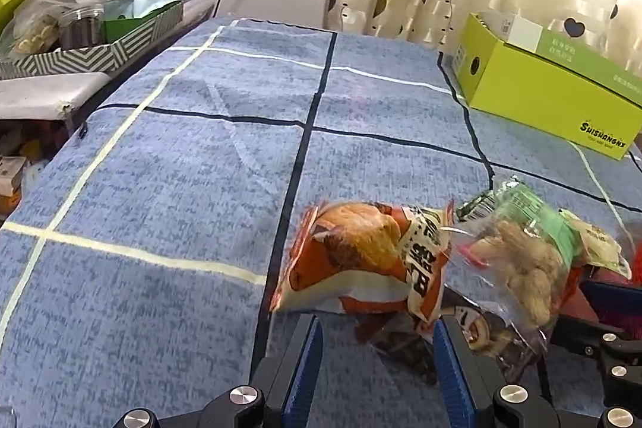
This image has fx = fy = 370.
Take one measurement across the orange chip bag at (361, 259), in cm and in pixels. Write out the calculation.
Actual size ≈ 5.7 cm
Endpoints: (358, 313), (366, 203)
Size in the image = √((366 − 358)² + (313 − 203)²) = 110 px
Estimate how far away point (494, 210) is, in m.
0.173
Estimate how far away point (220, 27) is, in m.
0.421
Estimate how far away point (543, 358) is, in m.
0.202
